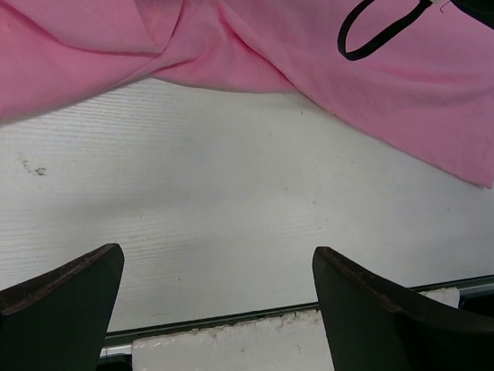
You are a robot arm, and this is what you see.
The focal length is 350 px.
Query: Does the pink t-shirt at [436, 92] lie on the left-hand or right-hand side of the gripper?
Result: right
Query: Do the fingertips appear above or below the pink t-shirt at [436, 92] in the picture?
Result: below
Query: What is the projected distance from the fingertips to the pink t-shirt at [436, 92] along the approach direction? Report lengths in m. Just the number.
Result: 0.264
